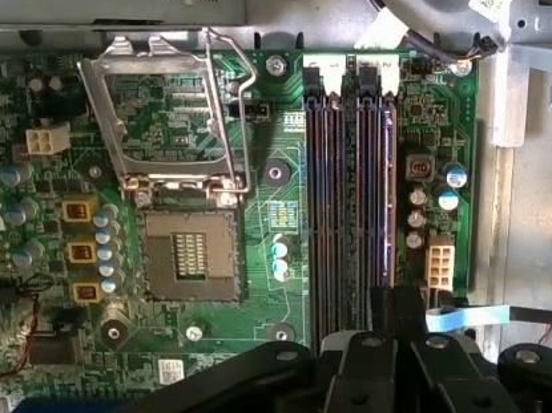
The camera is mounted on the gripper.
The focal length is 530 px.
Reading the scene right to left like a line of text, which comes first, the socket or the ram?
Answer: the ram
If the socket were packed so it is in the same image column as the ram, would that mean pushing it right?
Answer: yes
